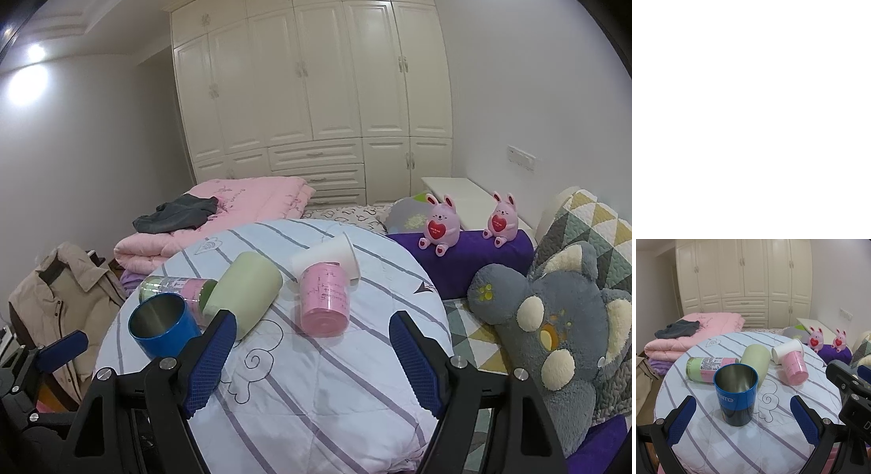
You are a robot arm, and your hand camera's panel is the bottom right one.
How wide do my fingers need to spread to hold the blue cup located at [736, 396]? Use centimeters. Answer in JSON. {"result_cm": 6.1}
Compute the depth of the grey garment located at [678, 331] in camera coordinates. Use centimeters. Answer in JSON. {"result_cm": 96.9}
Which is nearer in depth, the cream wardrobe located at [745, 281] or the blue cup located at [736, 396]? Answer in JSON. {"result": "blue cup"}
